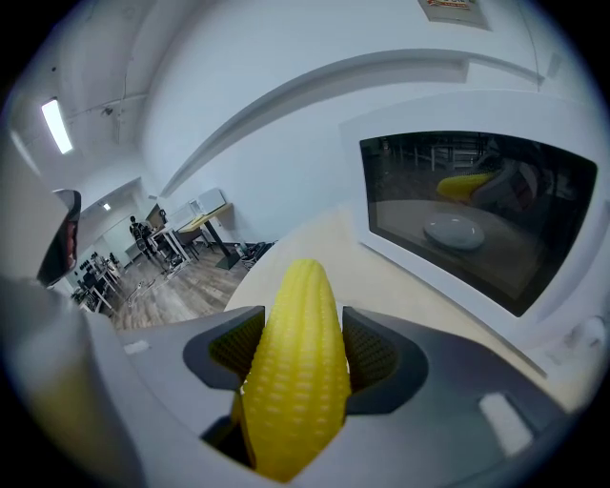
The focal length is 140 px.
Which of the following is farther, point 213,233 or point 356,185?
point 213,233

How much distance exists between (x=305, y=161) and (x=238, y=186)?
85.1 cm

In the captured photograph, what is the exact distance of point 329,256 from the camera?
328 mm

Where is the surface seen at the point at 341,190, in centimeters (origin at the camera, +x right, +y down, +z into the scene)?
(27.4, -37.8, 106.7)

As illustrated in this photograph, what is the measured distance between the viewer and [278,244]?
438 mm

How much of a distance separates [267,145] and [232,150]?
451mm

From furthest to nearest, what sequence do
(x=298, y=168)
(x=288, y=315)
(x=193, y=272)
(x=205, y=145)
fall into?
(x=193, y=272)
(x=205, y=145)
(x=298, y=168)
(x=288, y=315)

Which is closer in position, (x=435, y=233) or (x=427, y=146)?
(x=427, y=146)

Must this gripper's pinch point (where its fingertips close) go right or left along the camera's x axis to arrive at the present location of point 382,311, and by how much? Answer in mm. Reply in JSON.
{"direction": "right", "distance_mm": 120}

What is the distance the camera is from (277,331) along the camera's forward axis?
7.4 centimetres

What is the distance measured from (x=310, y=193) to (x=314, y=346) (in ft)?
3.98

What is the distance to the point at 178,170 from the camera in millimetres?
1546

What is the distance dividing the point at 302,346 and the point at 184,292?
7.742ft

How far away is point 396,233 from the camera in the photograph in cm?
21.1

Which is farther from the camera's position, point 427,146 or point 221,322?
point 427,146

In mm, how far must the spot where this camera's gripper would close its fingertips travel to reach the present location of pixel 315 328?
35

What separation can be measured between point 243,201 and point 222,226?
2.623 ft

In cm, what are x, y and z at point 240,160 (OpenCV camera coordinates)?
(-64.9, -77.6, 125.5)

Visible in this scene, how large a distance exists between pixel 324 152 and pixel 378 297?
1037 millimetres

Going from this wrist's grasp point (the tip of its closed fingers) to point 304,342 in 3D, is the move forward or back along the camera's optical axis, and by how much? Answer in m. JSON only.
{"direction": "back", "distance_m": 0.040}

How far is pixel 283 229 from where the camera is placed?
156.7 cm

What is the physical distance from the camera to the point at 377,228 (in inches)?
9.72

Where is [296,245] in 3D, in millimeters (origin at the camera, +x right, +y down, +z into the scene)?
(-27, 19, 408)

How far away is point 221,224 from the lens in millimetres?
2050

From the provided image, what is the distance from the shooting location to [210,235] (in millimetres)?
2426

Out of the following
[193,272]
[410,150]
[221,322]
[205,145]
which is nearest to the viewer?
[221,322]

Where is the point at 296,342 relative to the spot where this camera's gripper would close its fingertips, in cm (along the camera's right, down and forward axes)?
(0.2, 0.2, -4.0)
